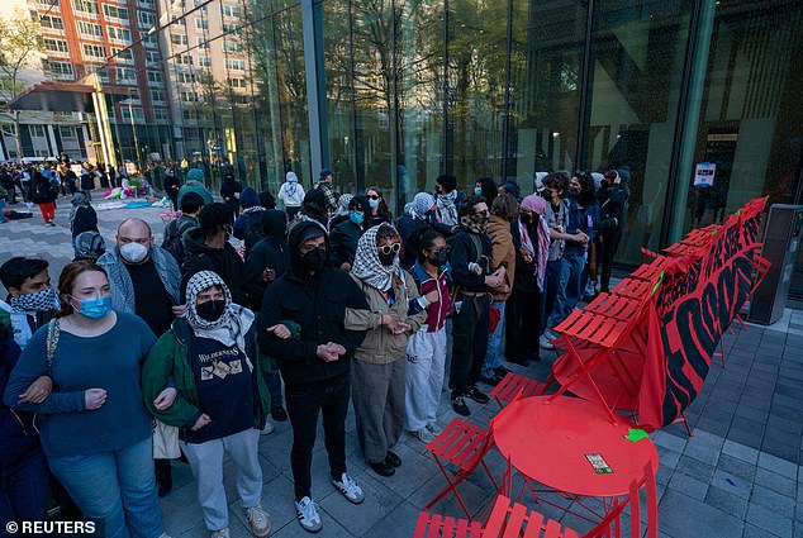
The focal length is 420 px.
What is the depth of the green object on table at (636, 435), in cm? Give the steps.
Opposite edges: (624, 435), (648, 435)
Physical size ≈ 14.4 cm
Size in pixels = 648 - 624 = 24 px
Depth = focal length * physical size / size in pixels = 420 * 14.4 / 24 = 252.0 cm
